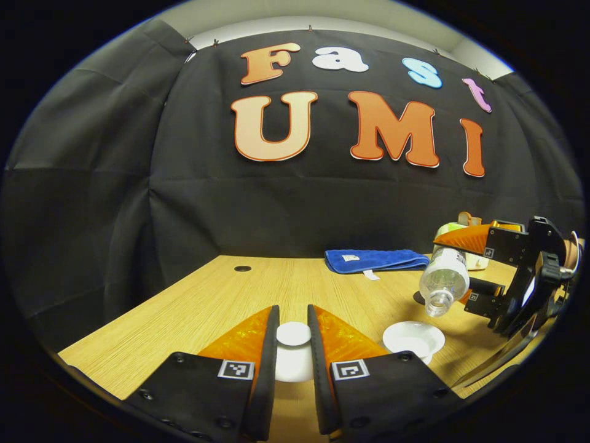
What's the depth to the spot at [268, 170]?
I'd estimate 68.2 cm.

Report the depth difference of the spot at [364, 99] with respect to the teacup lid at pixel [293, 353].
Just about 50.1 cm.

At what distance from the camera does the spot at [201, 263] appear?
About 72.7 cm.

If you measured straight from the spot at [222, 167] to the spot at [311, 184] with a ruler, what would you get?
Around 34.1 cm, point to point.

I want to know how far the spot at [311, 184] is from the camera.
Estimated at 69.0 cm.

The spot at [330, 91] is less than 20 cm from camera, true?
No

